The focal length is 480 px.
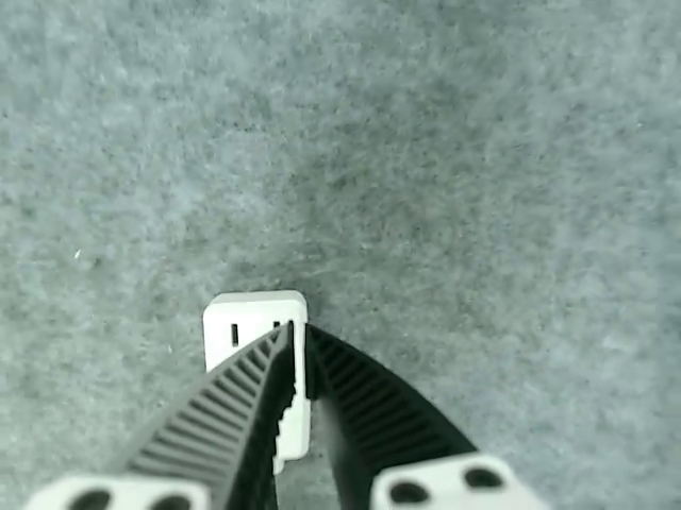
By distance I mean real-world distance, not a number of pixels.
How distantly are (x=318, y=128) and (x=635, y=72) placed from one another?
10.4 centimetres

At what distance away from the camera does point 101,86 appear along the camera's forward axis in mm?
137

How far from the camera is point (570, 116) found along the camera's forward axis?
156 millimetres

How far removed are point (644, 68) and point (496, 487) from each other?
0.481 ft

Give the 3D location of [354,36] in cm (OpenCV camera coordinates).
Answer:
(0.7, -6.3, 14.3)

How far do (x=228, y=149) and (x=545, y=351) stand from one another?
0.409 ft

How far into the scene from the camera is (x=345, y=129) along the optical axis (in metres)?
0.147

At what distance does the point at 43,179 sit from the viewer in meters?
0.138

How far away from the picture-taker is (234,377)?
10.1 cm

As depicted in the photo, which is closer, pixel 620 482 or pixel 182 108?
pixel 182 108

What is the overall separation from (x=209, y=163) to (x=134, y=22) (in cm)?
4.3

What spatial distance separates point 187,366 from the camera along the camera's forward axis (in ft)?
0.499

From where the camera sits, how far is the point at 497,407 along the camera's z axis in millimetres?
168

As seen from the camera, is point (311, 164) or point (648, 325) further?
point (648, 325)

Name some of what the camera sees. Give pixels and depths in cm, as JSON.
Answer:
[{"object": "white outlet socket", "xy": [247, 317], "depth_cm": 12.8}]

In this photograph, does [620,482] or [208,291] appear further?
[620,482]

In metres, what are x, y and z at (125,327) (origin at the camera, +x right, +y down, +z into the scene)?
(-0.062, 0.024, 0.148)

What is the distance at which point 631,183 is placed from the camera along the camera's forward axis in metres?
0.161
